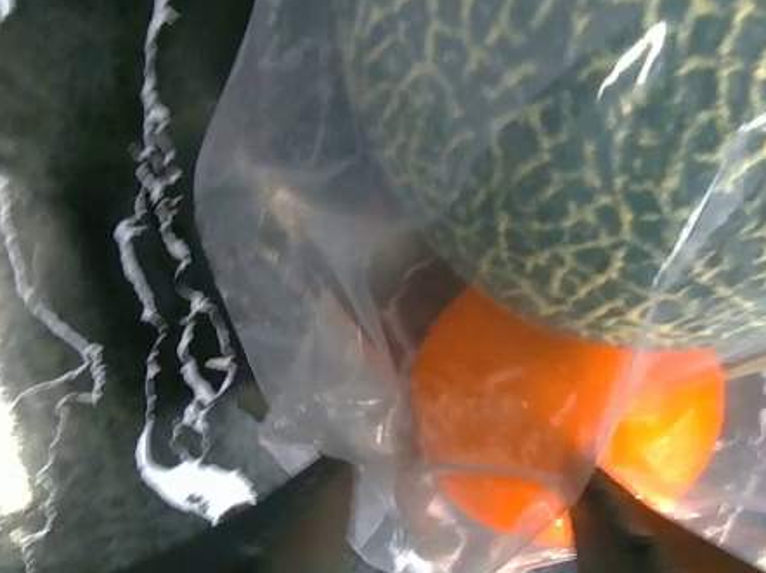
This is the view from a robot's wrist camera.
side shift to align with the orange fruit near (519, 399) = 0.012 meters right.
